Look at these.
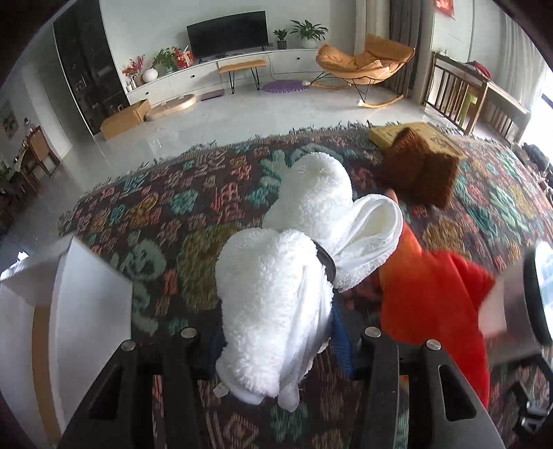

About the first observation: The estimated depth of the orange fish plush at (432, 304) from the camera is 12 centimetres.
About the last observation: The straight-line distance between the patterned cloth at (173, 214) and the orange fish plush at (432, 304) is 30 centimetres.
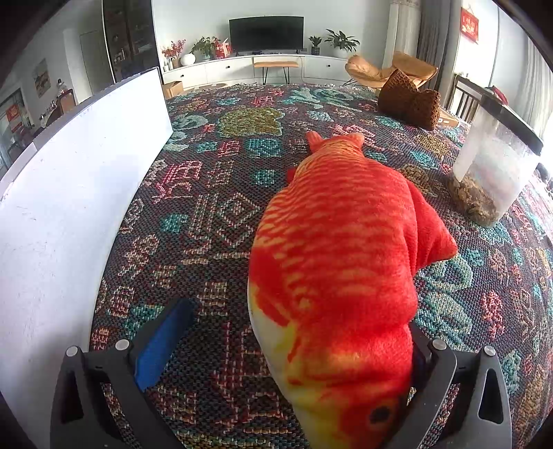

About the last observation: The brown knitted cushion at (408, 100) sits 25 centimetres from the camera.
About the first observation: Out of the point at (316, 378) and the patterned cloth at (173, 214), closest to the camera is the point at (316, 378).
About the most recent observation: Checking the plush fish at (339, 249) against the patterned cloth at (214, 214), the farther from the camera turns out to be the patterned cloth.
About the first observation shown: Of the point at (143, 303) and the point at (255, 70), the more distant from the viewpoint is the point at (255, 70).
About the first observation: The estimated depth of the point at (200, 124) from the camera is 152 centimetres.
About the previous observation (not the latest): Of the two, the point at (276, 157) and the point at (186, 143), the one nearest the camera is the point at (276, 157).
